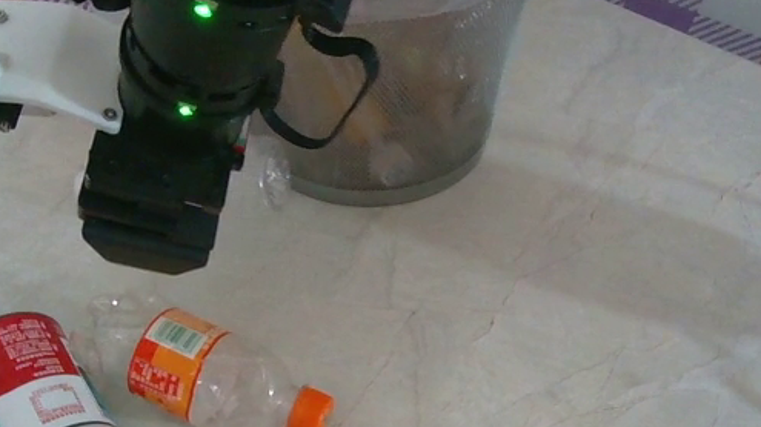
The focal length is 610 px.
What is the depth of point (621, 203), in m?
0.488
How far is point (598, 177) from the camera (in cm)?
50.6
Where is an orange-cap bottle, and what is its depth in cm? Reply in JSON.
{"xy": [176, 358], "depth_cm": 33.3}
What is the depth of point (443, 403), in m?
0.379
